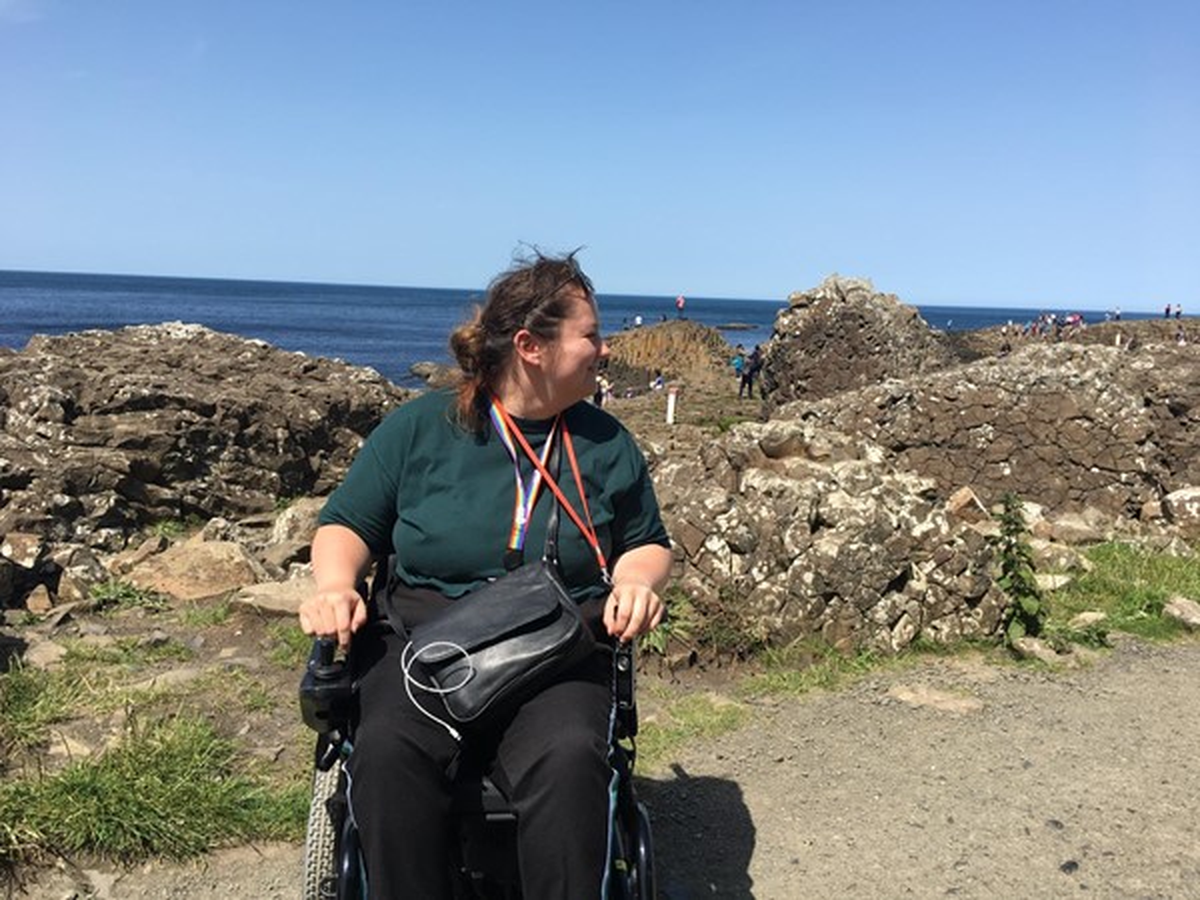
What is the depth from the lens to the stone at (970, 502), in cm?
847.7
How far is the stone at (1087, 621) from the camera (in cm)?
661.5
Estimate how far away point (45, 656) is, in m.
5.539
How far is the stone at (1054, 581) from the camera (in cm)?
737.1
